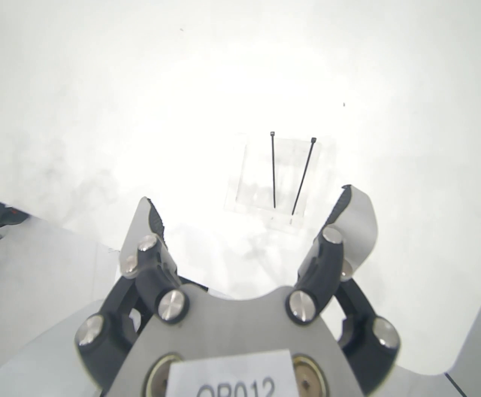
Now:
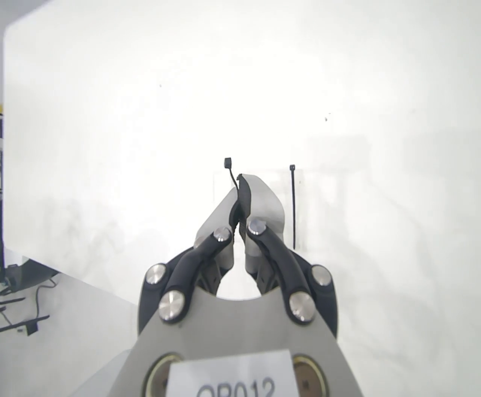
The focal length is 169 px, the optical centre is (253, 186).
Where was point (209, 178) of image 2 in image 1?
[223, 141]
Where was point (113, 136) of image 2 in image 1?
[116, 75]
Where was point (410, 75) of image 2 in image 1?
[422, 82]
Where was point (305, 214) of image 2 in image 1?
[310, 187]
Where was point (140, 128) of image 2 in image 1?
[151, 73]
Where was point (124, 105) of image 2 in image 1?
[134, 42]
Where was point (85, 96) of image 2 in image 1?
[85, 21]
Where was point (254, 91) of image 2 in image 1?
[284, 63]
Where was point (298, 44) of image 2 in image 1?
[335, 26]
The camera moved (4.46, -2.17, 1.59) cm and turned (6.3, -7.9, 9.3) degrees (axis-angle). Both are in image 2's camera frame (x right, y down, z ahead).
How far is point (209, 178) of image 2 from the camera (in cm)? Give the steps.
Match in image 1: (223, 141)
Lens distortion: small
With the camera's turn undone = (223, 141) rotated by (-6.3, 7.9, -9.3) degrees = (242, 164)
Parallax in x = 242 - 209 = 33 px
Pixels from centre = 242 - 253 = -11 px
Depth = (focal length · move right - pixels from centre · move ahead) / parallax = (169 · 4.46 - (-11) · 1.59) / 33 = (753.74 - (-17.49)) / 33 = 771.23 / 33 = 23.4 cm
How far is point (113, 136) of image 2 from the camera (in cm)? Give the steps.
Match in image 1: (116, 75)
Lens distortion: small
With the camera's turn undone = (116, 75) rotated by (-6.3, 7.9, -9.3) degrees = (145, 127)
Parallax in x = 145 - 113 = 32 px
Pixels from centre = 145 - 253 = -108 px
Depth = (focal length · move right - pixels from centre · move ahead) / parallax = (169 · 4.46 - (-108) · 1.59) / 32 = (753.74 - (-171.72)) / 32 = 925.46 / 32 = 28.9 cm
